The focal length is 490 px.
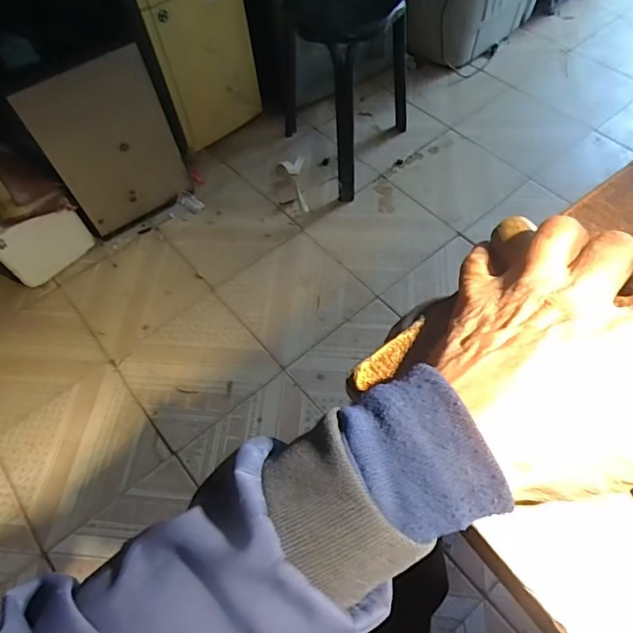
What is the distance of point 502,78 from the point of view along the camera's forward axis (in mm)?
1519

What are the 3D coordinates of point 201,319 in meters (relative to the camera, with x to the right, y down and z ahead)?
(-0.259, 0.007, 1.105)

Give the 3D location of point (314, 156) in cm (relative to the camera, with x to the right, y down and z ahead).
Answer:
(-0.5, -45.2, 138.0)

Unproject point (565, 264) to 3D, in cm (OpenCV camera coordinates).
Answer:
(11.7, -2.4, 23.0)

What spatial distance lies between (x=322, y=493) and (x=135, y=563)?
92mm

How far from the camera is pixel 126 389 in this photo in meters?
1.001

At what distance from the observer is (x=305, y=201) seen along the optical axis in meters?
1.280

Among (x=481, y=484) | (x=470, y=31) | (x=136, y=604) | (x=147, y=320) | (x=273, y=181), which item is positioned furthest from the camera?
(x=470, y=31)

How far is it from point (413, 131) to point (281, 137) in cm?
38.4

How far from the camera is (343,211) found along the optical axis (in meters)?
1.274

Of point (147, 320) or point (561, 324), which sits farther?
point (147, 320)

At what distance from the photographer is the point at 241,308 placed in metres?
1.133

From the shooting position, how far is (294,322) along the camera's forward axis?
3.692 feet

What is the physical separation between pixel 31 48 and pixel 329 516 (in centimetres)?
102.8

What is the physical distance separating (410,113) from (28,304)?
113.1 centimetres

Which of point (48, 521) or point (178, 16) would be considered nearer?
point (48, 521)

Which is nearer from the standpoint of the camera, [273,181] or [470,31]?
[273,181]

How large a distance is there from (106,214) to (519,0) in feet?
4.721

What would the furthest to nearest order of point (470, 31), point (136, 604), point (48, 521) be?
point (470, 31), point (48, 521), point (136, 604)

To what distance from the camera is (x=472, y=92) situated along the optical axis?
147.9cm

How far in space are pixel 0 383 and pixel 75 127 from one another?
51.3 cm

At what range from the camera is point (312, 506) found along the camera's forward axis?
189 mm

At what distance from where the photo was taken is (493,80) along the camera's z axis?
1.509m
